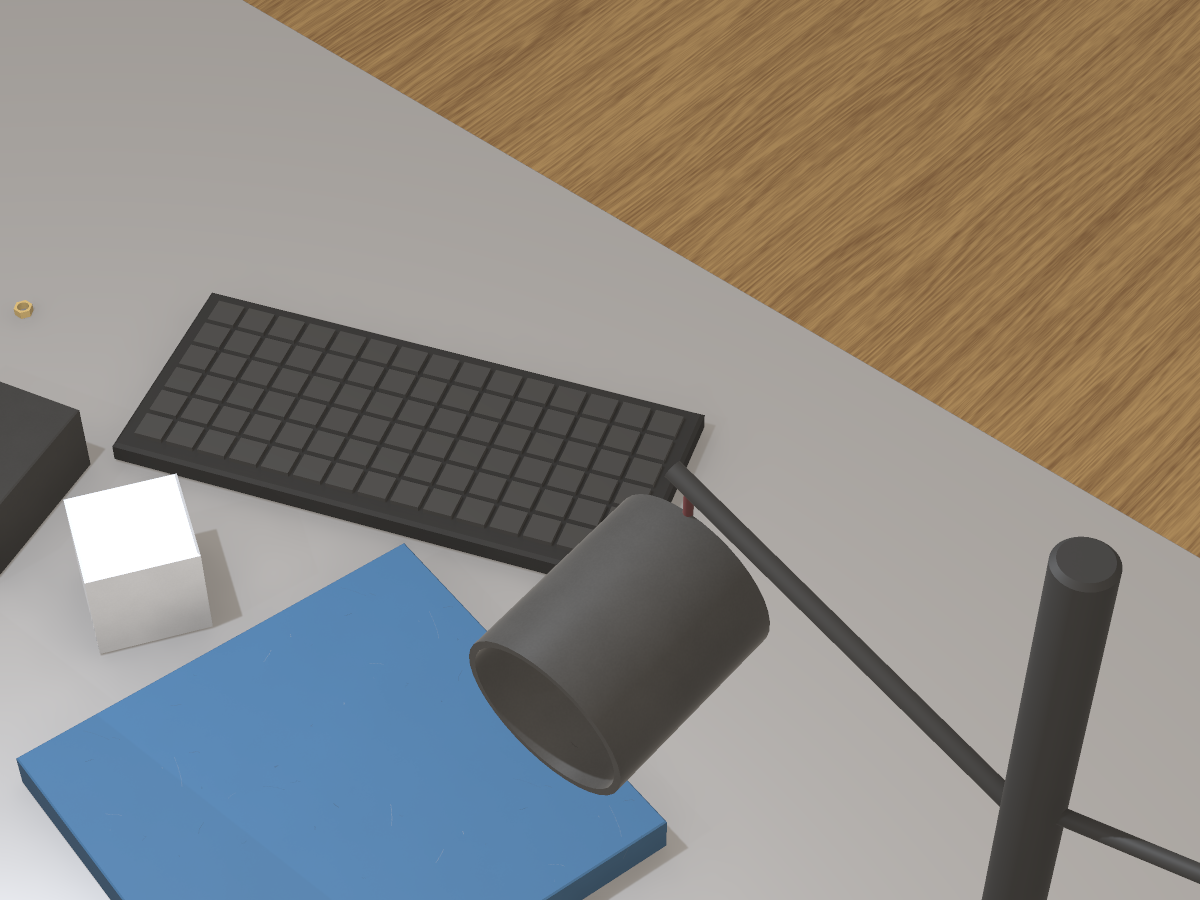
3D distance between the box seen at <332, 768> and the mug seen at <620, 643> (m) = 0.41
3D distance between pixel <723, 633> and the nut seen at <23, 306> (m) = 0.73
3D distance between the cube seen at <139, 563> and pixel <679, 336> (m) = 0.36
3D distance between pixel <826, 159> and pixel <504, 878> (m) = 1.86
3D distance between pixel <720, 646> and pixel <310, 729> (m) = 0.42
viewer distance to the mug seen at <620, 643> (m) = 0.90
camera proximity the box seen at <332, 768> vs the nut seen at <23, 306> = box
